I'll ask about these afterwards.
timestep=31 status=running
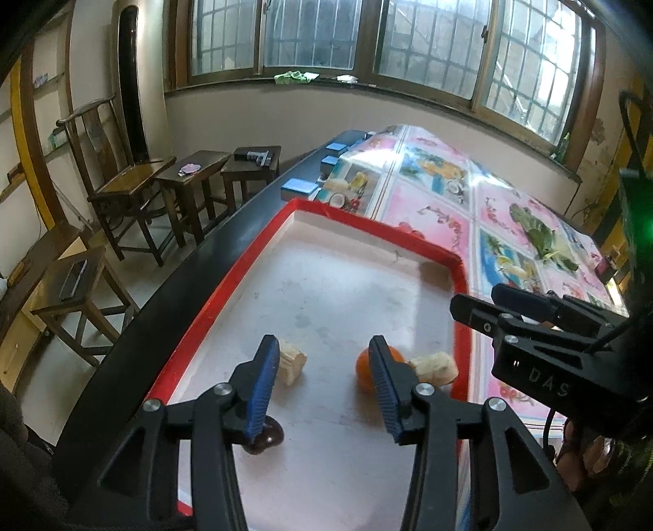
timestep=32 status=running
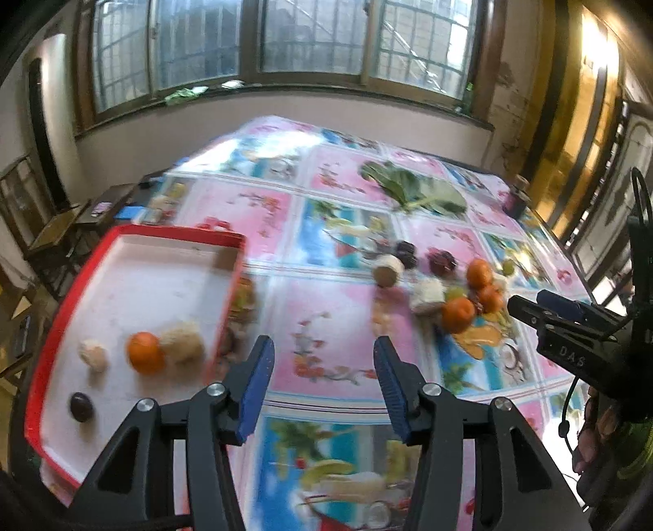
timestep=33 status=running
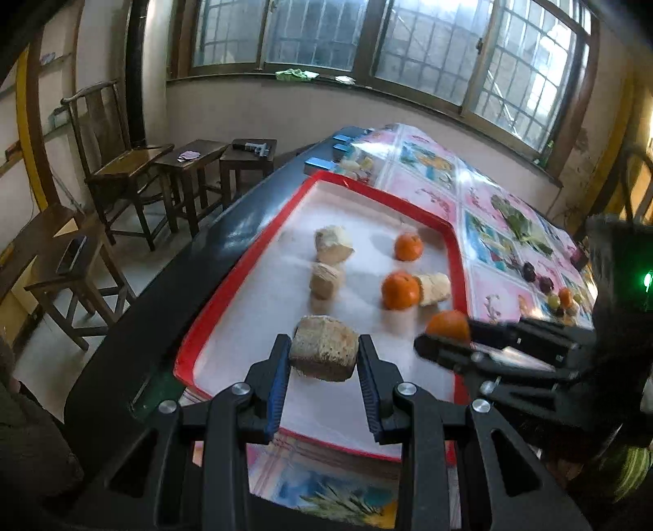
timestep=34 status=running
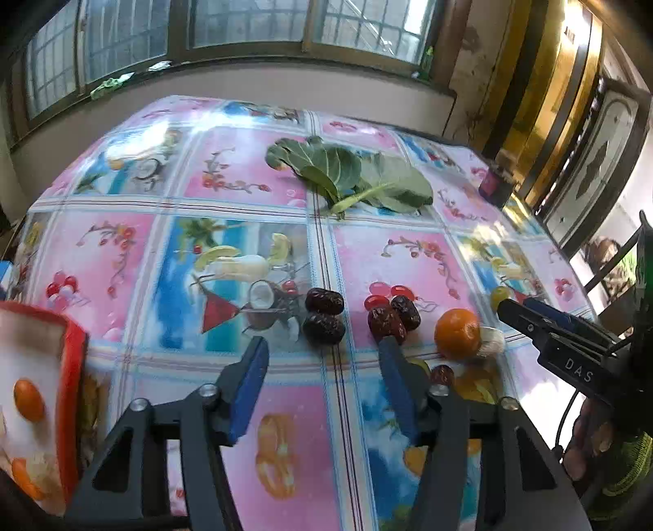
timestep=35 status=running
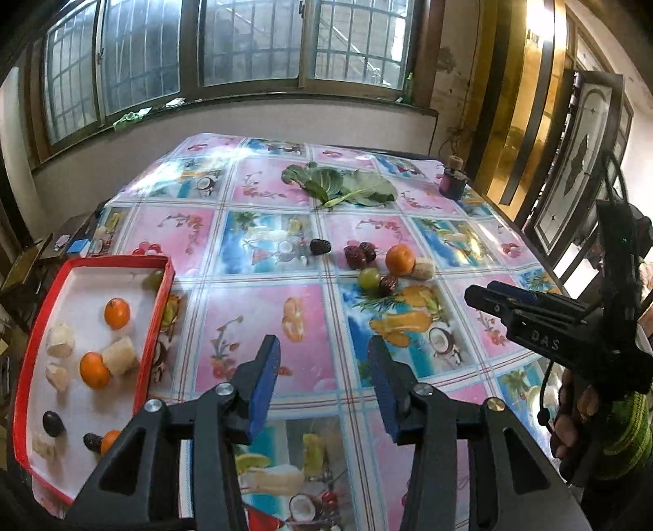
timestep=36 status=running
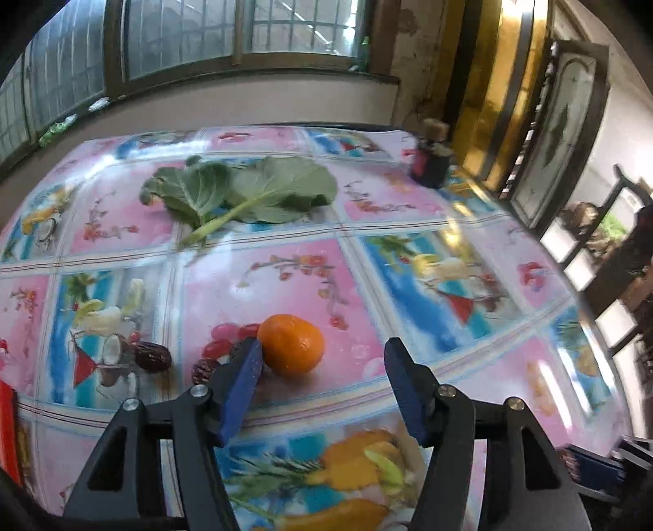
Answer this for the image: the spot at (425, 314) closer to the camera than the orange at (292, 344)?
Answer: no
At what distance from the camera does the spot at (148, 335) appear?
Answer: It's 139 mm away.
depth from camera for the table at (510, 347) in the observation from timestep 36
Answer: The camera is 156 mm from the table at (510, 347) in the observation from timestep 36.
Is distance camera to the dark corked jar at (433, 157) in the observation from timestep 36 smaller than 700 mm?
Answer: yes
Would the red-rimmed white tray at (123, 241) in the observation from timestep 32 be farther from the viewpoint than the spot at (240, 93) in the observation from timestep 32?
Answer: no
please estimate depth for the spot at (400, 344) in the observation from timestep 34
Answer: Maybe 159 mm.
